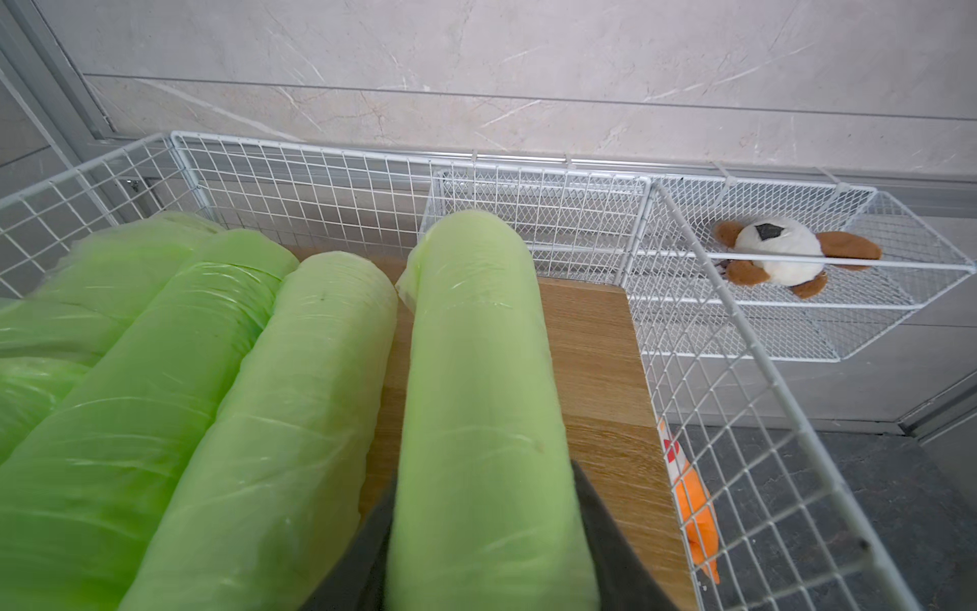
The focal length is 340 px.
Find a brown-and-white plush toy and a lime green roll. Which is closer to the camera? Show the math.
Brown-and-white plush toy: at (771, 236), depth ~ 29.2 cm
Lime green roll: at (259, 523), depth ~ 8.4 cm
Comparison: 8.4 < 29.2
Closer to the camera: lime green roll
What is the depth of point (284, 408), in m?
0.105
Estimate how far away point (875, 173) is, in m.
0.343
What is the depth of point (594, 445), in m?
0.152
